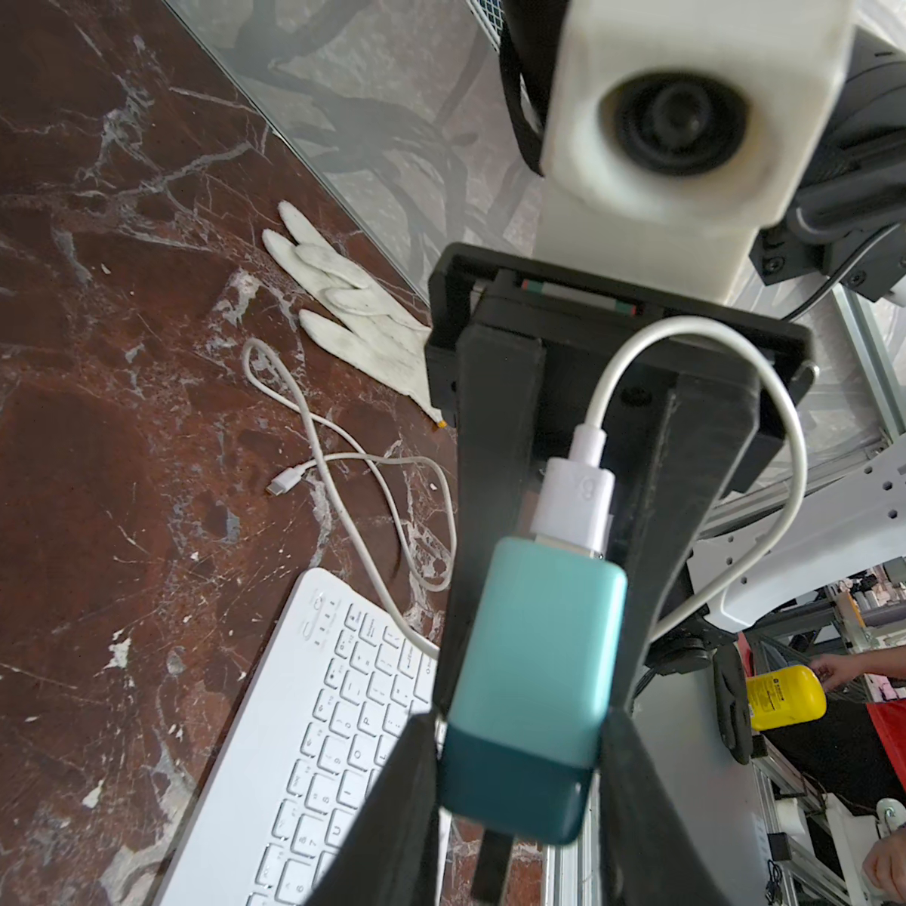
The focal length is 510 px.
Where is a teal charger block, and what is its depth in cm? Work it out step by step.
Location: (531, 696)
Opposite edges: (460, 672), (606, 709)
Apparent size = sqrt((606 - 460)^2 + (709 - 672)^2) = 151 px
True size: about 2.6 cm
Depth = focal length * true size / apparent size = 510 * 2.6 / 151 = 8.8 cm
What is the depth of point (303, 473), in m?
0.34
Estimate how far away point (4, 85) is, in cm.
27.8
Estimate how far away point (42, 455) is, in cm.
22.6
